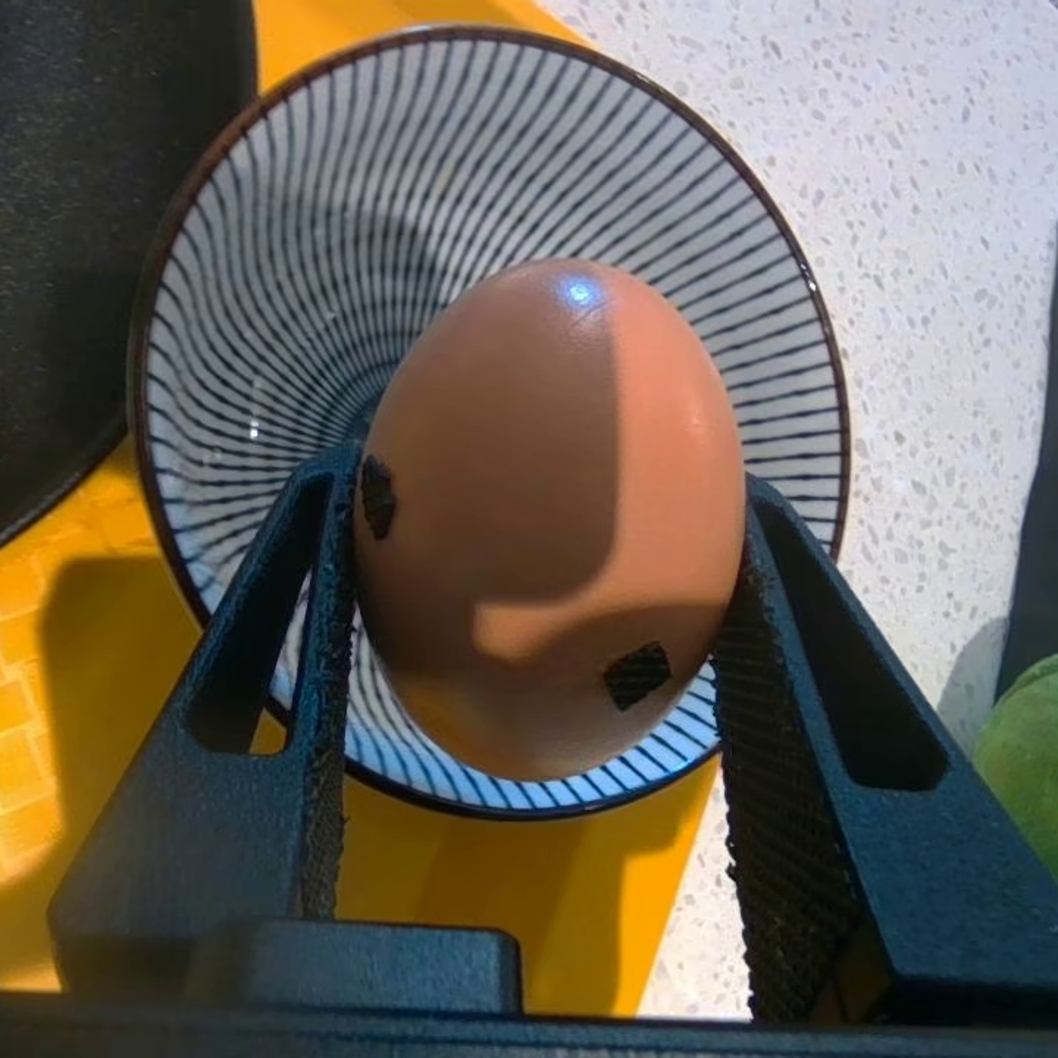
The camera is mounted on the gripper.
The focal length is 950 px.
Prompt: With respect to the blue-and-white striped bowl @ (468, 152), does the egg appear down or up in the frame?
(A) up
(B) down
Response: (B)

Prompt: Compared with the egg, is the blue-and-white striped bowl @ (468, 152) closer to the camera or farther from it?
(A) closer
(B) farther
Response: (B)

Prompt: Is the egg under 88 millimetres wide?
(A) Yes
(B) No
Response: (A)

